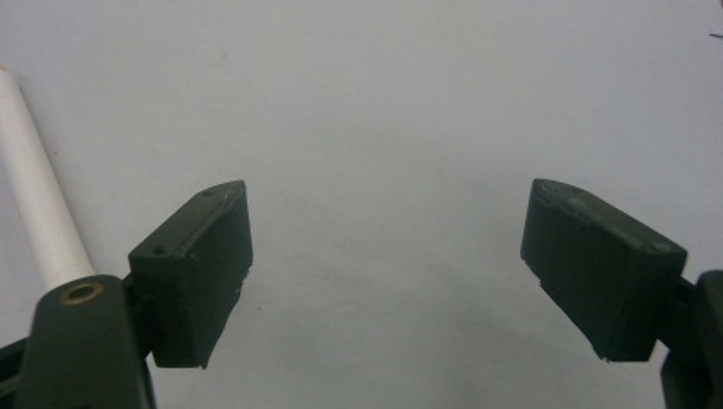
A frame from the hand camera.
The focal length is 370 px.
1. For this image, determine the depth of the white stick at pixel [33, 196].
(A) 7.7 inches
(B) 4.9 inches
B
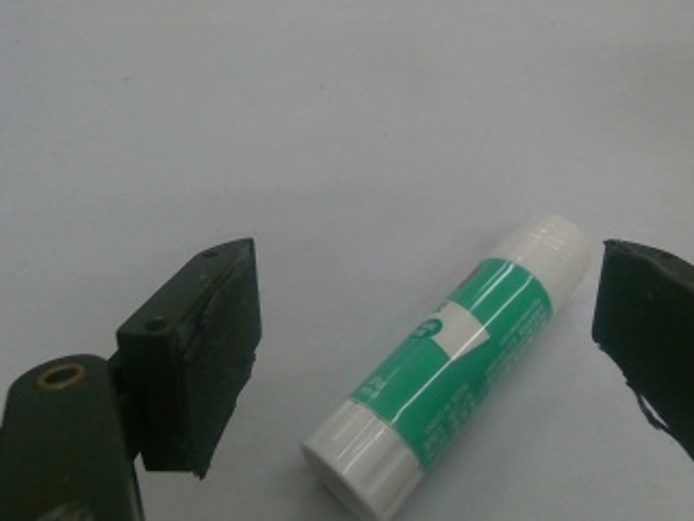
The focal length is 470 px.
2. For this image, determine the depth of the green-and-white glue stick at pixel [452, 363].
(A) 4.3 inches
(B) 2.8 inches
A
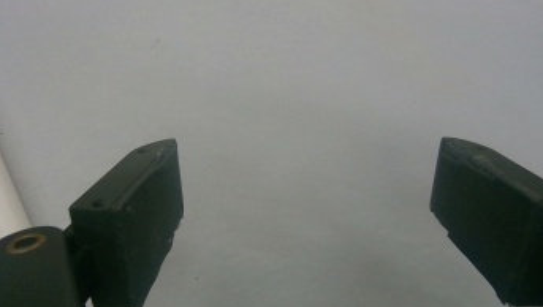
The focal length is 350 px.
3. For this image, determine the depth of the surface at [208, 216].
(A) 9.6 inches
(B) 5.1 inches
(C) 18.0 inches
B
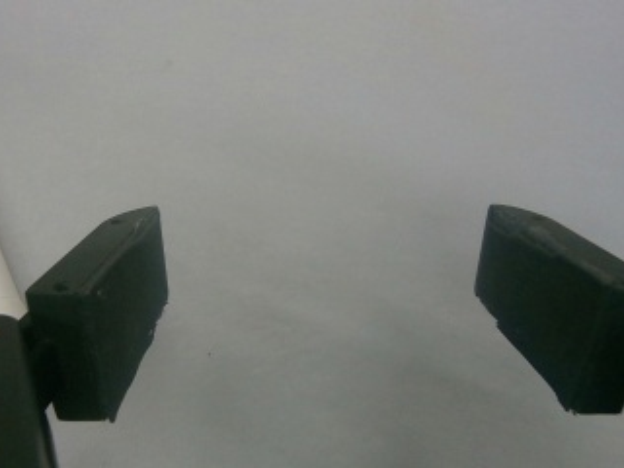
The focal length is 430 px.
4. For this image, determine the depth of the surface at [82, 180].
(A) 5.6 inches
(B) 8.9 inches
A
